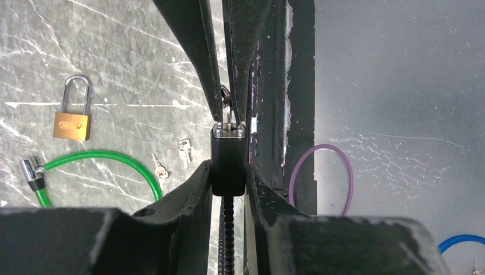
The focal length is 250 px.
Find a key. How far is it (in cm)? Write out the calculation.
Pixel: (184, 143)
Edge pixels: (184, 140), (185, 168)
Apparent size = √((185 - 184)² + (168 - 140)²) = 28 px
True size ≈ 5.2 cm
Depth = focal length × true size / apparent size = 250 × 5.2 / 28 = 46.4 cm
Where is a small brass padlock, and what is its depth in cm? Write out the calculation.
Pixel: (71, 123)
Edge pixels: (70, 138), (78, 75)
Apparent size = √((78 - 70)² + (138 - 75)²) = 64 px
True size ≈ 11.6 cm
Depth = focal length × true size / apparent size = 250 × 11.6 / 64 = 45.3 cm
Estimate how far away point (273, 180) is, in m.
0.457
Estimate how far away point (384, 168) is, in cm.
46.6
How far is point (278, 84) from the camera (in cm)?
45.7
